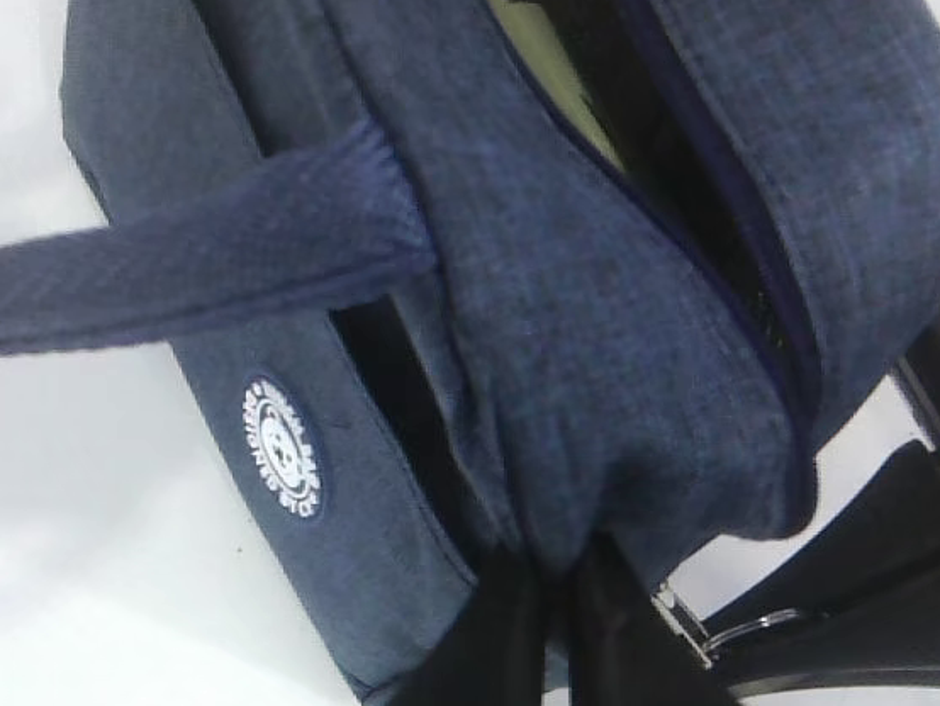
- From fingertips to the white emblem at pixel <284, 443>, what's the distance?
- about 5.4 centimeters
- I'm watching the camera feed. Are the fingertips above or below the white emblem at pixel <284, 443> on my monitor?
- below
